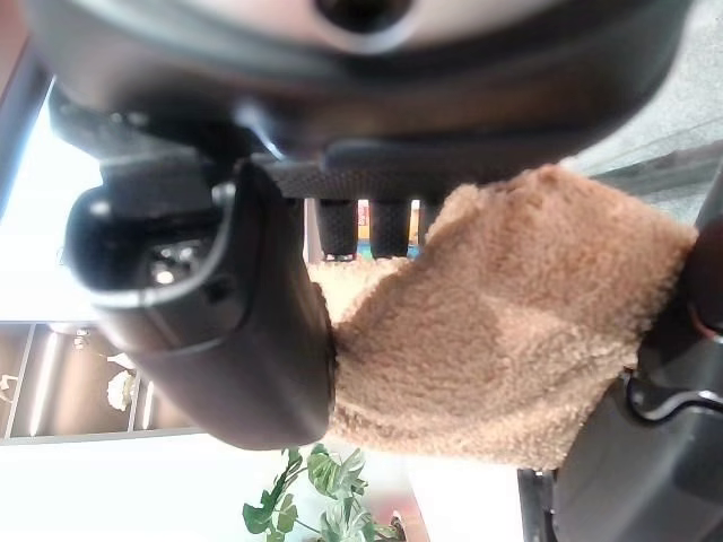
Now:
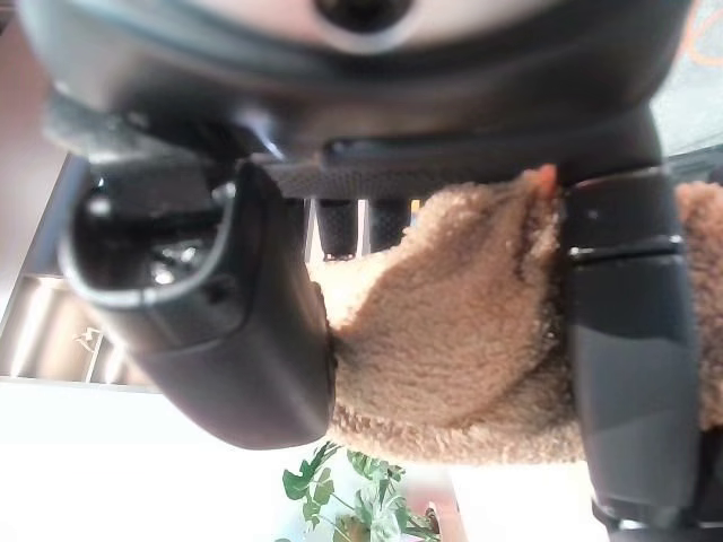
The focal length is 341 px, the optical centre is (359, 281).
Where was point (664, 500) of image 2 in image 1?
out of view
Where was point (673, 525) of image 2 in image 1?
out of view
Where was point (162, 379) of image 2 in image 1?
on the gripper
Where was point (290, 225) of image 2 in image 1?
on the gripper
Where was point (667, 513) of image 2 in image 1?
out of view
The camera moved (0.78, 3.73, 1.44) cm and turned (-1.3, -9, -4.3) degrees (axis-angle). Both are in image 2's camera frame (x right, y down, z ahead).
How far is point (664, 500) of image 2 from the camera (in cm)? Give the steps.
In image 1: out of view, so can't triangulate
Estimated depth: about 7.7 cm
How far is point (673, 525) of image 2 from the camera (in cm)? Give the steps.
In image 1: out of view, so can't triangulate
Estimated depth: about 7.7 cm
